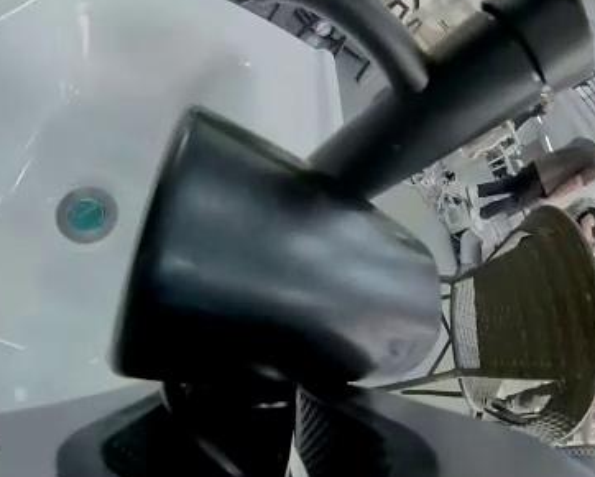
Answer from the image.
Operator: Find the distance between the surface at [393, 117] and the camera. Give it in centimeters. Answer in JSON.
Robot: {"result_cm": 10.8}
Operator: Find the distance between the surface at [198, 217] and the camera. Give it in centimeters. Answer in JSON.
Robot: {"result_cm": 6.3}
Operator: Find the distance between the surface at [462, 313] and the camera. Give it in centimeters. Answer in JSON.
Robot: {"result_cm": 54.1}
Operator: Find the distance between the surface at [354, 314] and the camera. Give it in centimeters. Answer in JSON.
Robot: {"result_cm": 8.6}
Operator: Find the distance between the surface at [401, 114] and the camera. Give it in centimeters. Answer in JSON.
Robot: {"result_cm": 10.9}
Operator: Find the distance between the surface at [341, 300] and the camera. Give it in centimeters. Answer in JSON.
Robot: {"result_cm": 8.3}
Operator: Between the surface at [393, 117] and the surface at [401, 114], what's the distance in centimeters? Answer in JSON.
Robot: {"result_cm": 0.5}
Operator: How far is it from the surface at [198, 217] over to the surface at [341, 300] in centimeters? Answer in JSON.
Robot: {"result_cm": 5.4}
